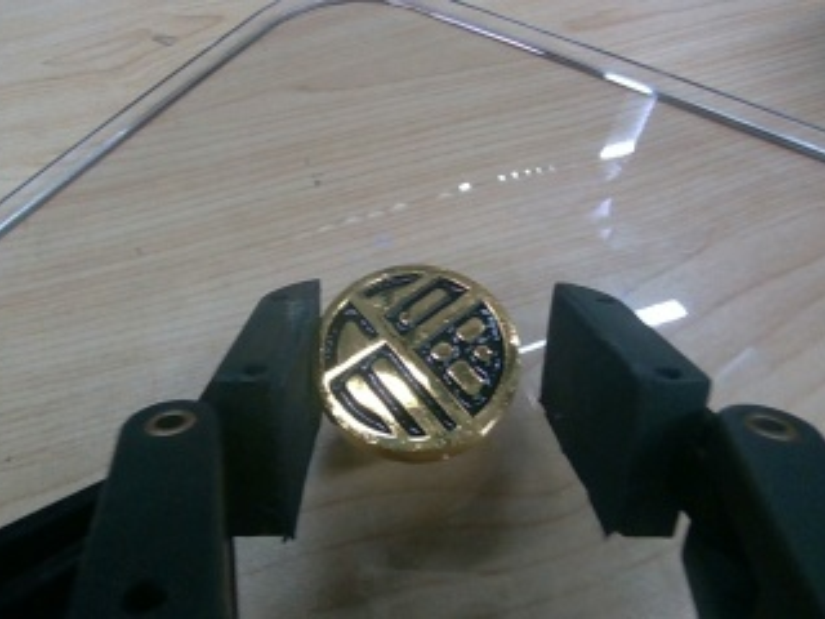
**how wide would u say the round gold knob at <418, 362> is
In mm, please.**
27 mm

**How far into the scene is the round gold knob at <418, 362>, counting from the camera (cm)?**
8.6 cm

